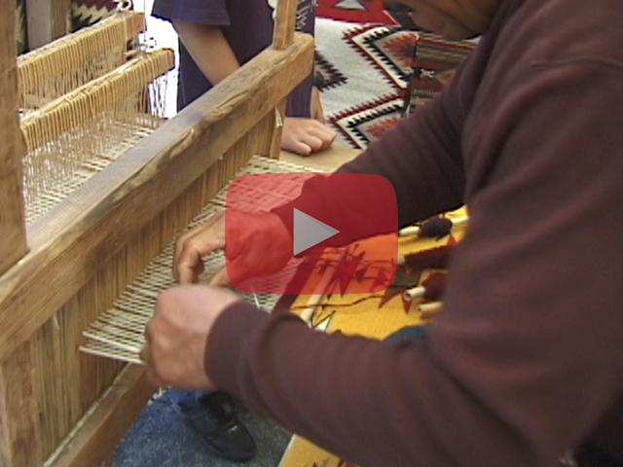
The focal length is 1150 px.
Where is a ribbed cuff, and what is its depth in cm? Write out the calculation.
Position in the image: (231, 344)
Endpoints: (216, 386), (245, 303)
Size in the image = sqrt((245 - 216)**2 + (386 - 303)**2) = 88 px
Actual size ~ 9.9 cm
Distance = focal length * actual size / size in the image = 1150 * 9.9 / 88 = 129.4 cm
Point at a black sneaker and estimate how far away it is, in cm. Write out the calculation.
Position in the image: (216, 424)
Endpoints: (178, 393), (252, 457)
Size in the image = sqrt((252 - 178)**2 + (457 - 393)**2) = 98 px
Actual size ~ 18.3 cm
Distance = focal length * actual size / size in the image = 1150 * 18.3 / 98 = 214.7 cm
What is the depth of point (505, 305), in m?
1.150
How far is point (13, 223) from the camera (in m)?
1.341
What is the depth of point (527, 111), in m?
1.143
